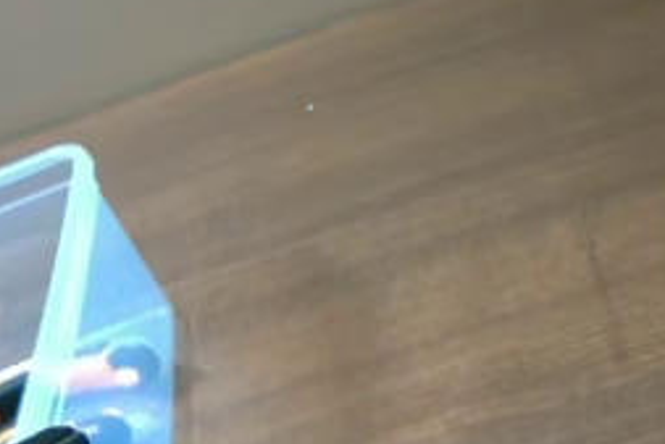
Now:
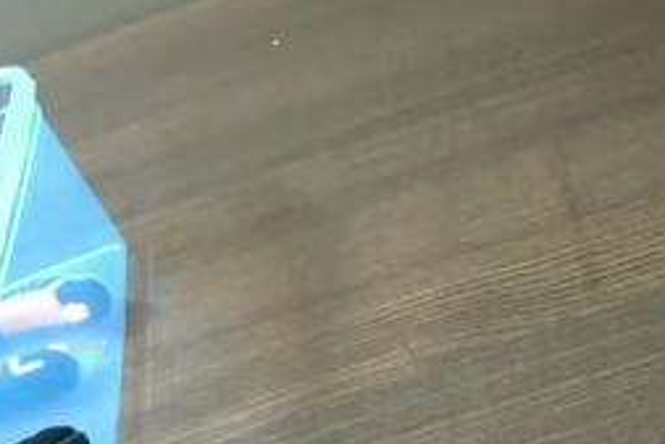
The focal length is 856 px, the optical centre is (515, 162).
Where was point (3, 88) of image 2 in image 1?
[65, 164]
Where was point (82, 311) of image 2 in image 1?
[133, 376]
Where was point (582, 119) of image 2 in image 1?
[607, 190]
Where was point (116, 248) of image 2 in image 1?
[163, 311]
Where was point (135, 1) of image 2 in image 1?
[174, 63]
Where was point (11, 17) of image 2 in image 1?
[56, 78]
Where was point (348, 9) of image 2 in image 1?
[379, 74]
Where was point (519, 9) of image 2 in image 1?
[544, 78]
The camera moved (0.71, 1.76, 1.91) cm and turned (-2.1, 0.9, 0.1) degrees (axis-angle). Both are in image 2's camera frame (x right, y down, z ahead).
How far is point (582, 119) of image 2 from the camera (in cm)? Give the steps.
Match in image 1: (607, 190)
Lens distortion: small
Without the rotation = (607, 190) rotated by (2.1, -0.9, -0.1) degrees = (593, 158)
Parallax in y = 158 − 119 = 39 px
Pixels from centre = 158 − 162 = -4 px
Depth = (focal length × move down − pixels from centre × move ahead) / parallax = (856 × 1.76 − (-4) × 1.91) / 39 = (1506.56 − (-7.64)) / 39 = 1514.2 / 39 = 38.8 cm
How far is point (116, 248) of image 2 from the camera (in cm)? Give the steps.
Match in image 1: (163, 311)
Lens distortion: small
Without the rotation = (163, 311) rotated by (2.1, -0.9, -0.1) degrees = (149, 280)
Parallax in x = 149 − 116 = 33 px
Pixels from centre = 149 − 515 = -366 px
Depth = (focal length × move right − pixels from centre × move ahead) / parallax = (856 × 0.71 − (-366) × 1.91) / 33 = (607.76 − (-699.06)) / 33 = 1306.82 / 33 = 39.6 cm
